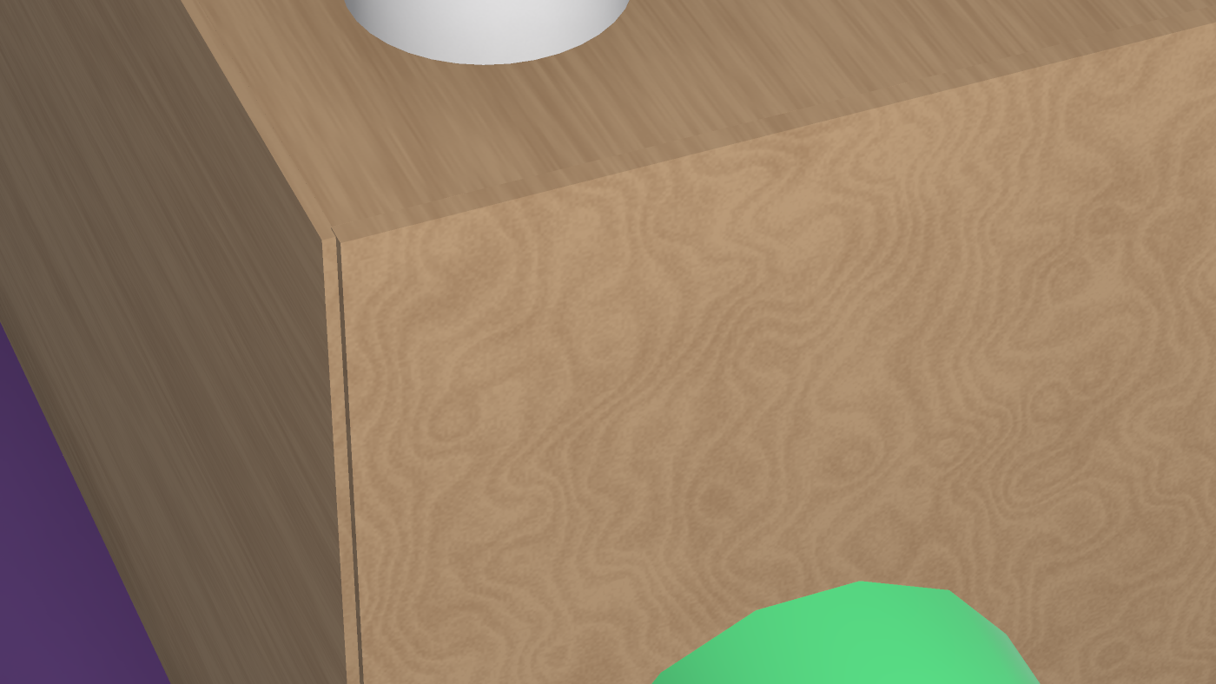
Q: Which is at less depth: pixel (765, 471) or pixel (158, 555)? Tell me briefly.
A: Closer: pixel (765, 471)
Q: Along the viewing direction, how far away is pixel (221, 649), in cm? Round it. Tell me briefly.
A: Estimated at 115 centimeters.
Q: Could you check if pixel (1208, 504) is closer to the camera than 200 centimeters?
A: Yep
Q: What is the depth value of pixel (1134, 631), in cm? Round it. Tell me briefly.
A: Roughly 111 centimeters.
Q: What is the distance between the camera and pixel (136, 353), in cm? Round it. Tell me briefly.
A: 116 centimeters from the camera.
